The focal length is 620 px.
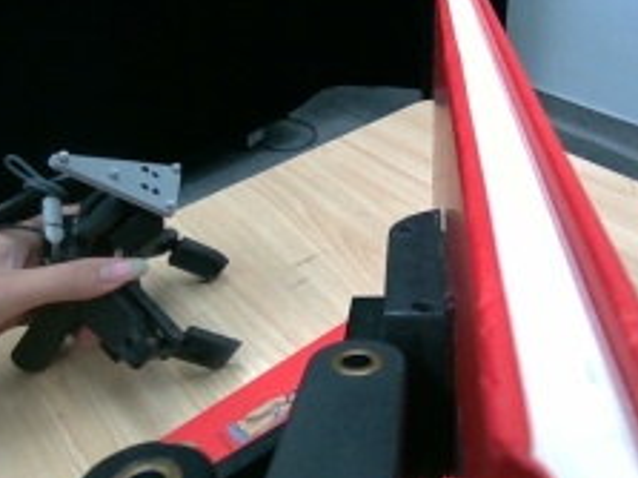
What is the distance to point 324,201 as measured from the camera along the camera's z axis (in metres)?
0.577

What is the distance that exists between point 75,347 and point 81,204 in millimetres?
128

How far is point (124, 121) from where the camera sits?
1548 mm

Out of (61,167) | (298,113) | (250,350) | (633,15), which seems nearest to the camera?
(61,167)

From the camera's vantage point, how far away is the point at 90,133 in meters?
1.507

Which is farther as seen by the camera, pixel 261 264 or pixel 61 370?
pixel 261 264

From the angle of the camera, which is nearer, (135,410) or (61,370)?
(135,410)

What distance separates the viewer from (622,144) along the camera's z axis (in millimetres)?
1662

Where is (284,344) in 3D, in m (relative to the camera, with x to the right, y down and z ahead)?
(-0.022, 0.073, 0.441)

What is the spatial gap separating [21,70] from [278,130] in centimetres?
83.2

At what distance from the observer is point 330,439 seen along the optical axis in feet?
0.206

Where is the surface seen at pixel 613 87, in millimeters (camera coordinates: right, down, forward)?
(822, -425, 1619)

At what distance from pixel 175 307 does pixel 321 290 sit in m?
0.110

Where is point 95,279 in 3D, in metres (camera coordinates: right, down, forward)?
(-0.125, 0.023, 0.382)

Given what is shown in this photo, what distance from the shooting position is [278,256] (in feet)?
1.713

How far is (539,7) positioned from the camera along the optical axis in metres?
1.698

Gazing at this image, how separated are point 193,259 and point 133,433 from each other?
5.35 inches

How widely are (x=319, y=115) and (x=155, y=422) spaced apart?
1751mm

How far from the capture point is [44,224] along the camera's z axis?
40.2cm

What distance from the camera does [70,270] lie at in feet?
1.245

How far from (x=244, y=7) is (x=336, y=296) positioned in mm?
1287

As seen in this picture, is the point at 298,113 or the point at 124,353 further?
the point at 298,113

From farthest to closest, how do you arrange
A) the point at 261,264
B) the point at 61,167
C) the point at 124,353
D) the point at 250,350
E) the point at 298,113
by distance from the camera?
the point at 298,113, the point at 261,264, the point at 250,350, the point at 124,353, the point at 61,167
